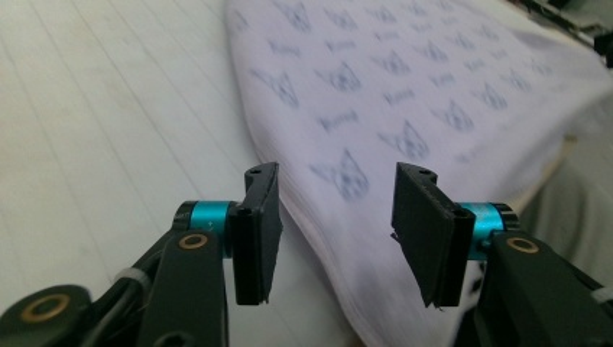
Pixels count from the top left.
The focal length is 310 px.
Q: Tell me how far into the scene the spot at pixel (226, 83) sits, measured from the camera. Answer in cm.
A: 17.9 centimetres
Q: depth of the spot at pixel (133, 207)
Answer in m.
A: 0.121 metres
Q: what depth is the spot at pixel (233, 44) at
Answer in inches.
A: 7.6 inches
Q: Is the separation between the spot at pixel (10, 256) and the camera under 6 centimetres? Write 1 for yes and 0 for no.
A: 0
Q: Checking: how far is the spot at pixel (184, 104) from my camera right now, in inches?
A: 6.3 inches
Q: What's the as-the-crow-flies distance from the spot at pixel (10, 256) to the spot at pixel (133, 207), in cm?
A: 3.8 centimetres
